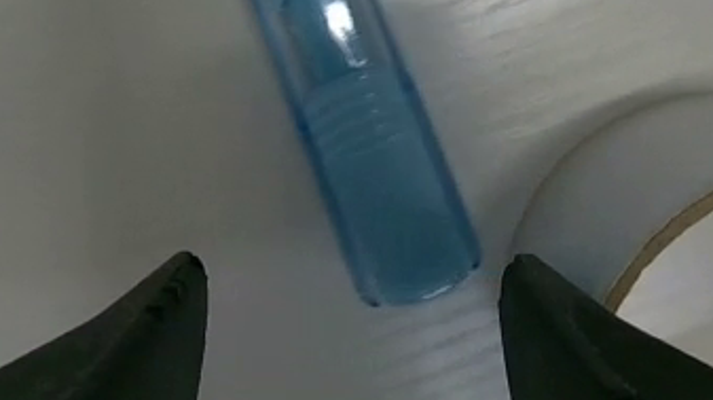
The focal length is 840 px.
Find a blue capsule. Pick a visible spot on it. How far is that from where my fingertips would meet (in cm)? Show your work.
Where the fingertips would meet: pixel (352, 272), depth ≈ 14.9 cm
Blue capsule: pixel (354, 125), depth ≈ 16.5 cm
Ahead = object depth − fingertip depth = 16.5 − 14.9 = 1.6 cm
Right of the fingertips ≈ 0.0 cm
Down from the fingertips ≈ -2.6 cm
Total distance = √(ahead² + right² + down²) = √(1.6² + 0.0² + (-2.6)²) = 3.1 cm
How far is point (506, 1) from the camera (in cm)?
16.5
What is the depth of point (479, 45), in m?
0.167
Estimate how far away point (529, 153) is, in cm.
17.3
